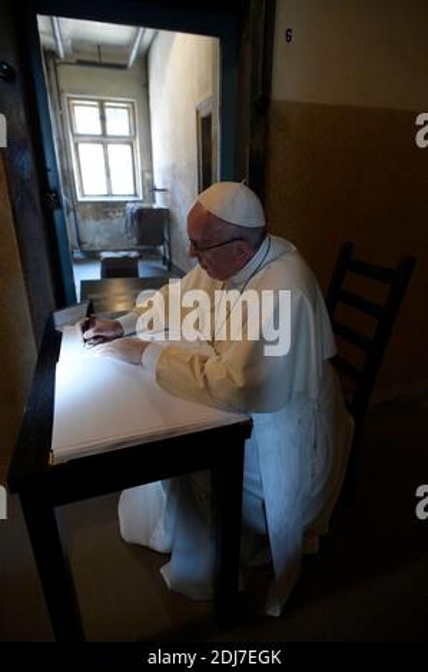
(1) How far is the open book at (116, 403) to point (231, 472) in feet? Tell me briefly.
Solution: Measured point to point, the open book at (116, 403) and point (231, 472) are 1.2 ft apart.
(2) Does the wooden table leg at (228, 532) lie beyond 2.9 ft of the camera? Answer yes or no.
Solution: Yes
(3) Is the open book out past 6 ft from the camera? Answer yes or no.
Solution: No
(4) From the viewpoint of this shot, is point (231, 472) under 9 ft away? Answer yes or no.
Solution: Yes
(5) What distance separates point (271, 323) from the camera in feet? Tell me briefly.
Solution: The range from the camera to point (271, 323) is 4.1 ft.
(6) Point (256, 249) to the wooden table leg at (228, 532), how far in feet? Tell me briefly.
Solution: The Euclidean distance from point (256, 249) to the wooden table leg at (228, 532) measures 2.8 ft.
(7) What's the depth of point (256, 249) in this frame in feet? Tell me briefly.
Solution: In this image, the depth of point (256, 249) is roughly 4.4 ft.
